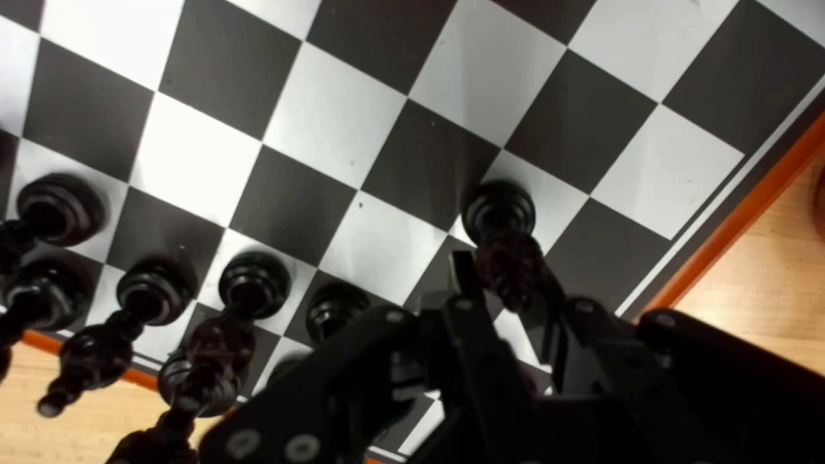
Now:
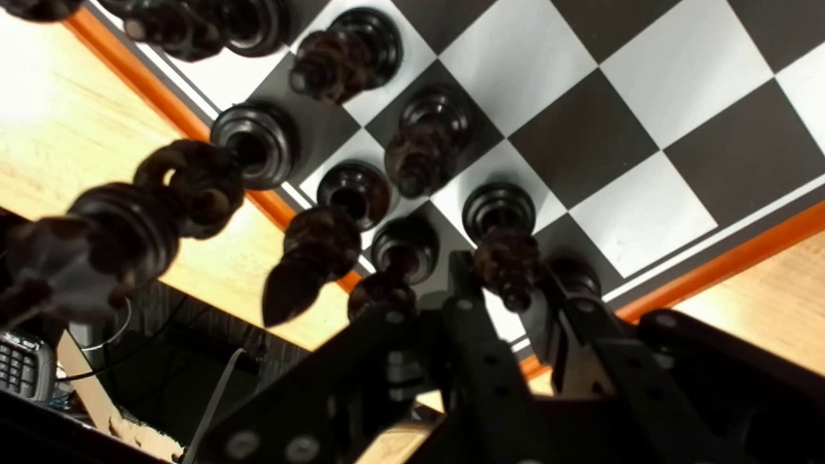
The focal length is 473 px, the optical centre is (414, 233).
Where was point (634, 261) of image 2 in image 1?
hidden
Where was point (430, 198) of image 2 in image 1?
hidden
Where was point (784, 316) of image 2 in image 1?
hidden
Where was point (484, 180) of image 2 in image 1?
hidden
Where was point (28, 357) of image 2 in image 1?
out of view
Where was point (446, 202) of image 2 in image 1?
hidden
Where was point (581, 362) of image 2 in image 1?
on the gripper
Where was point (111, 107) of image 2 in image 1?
hidden
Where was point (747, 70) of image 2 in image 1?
[567, 199]
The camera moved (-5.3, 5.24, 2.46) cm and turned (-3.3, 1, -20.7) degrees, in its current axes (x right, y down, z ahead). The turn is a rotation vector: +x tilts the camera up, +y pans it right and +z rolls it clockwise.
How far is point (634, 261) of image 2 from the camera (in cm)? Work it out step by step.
In image 1: hidden, so can't triangulate
Depth by eye ≈ 19.7 cm
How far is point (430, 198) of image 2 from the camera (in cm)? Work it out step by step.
In image 1: hidden, so can't triangulate
Depth by eye ≈ 20.0 cm
